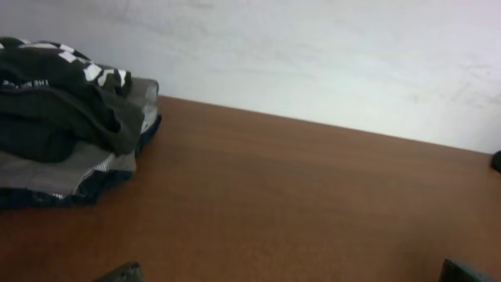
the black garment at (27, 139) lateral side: Left
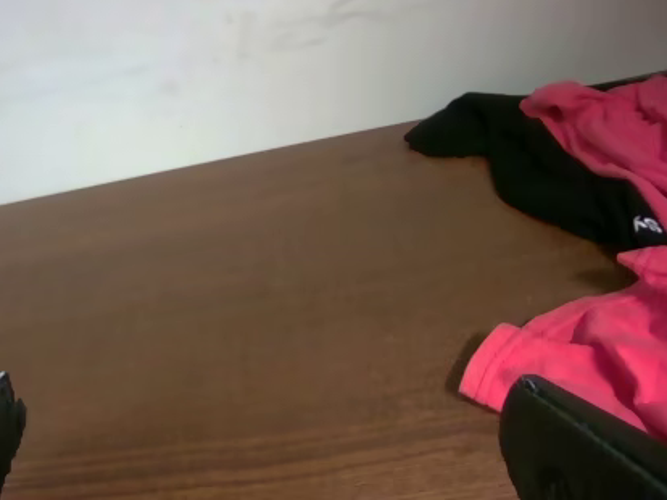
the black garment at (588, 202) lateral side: Right
